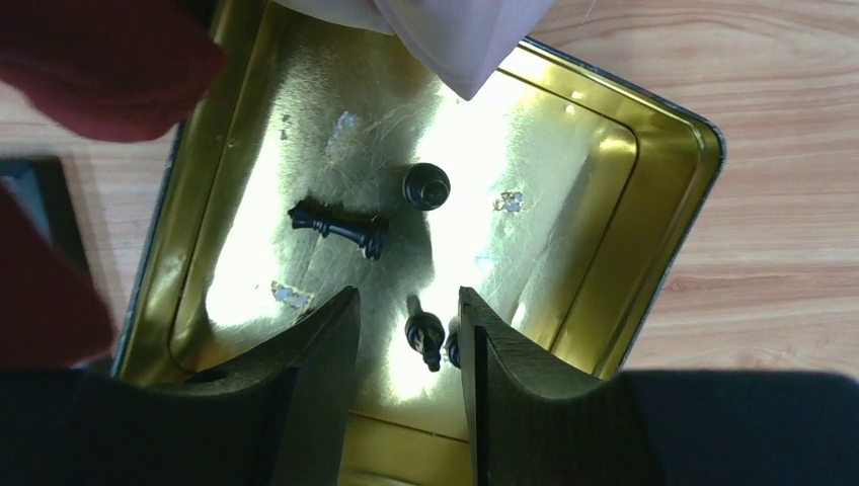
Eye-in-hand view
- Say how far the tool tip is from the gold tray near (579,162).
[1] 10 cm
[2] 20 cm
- 1
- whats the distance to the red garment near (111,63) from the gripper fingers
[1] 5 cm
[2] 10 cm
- 2
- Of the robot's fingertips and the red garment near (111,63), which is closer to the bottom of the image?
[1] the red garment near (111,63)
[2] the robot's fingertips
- 2
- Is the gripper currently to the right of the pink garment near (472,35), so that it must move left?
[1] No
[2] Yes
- 1
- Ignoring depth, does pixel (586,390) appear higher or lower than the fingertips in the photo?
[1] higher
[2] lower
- 2
